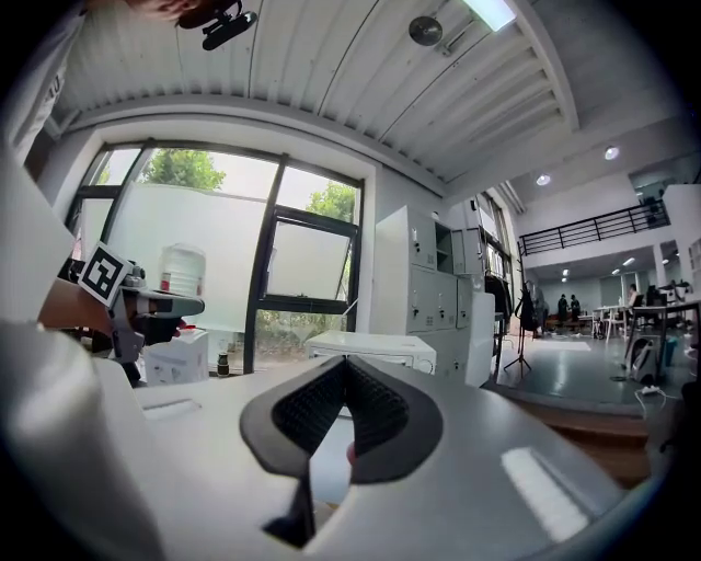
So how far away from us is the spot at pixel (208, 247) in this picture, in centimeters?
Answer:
115.6 centimeters from the camera.
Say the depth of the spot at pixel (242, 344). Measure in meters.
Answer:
Roughly 1.195 meters.
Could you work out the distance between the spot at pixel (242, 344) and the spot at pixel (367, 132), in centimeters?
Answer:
That's roughly 236.6 centimeters.
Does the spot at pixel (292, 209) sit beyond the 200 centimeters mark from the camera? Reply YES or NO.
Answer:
NO.
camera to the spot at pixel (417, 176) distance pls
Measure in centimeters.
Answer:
Close to 176.3 centimeters.
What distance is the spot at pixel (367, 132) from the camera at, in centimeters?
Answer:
I'd estimate 142.5 centimeters.
